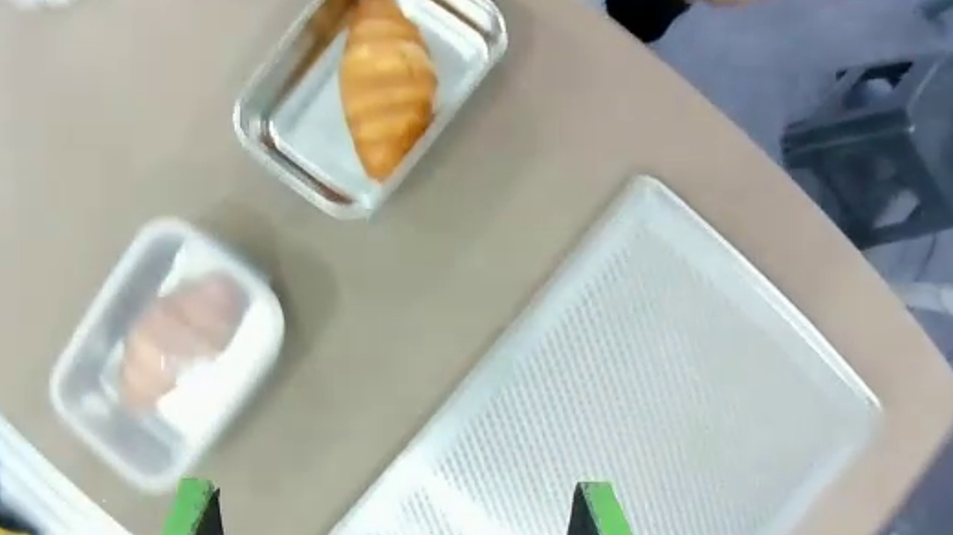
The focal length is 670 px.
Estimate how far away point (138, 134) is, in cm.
51.2
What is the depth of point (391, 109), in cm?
45.1
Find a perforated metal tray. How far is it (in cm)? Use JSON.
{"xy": [658, 374], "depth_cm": 49.0}
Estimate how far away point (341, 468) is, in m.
0.52
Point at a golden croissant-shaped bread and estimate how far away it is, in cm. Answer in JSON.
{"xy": [385, 72], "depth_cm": 44.2}
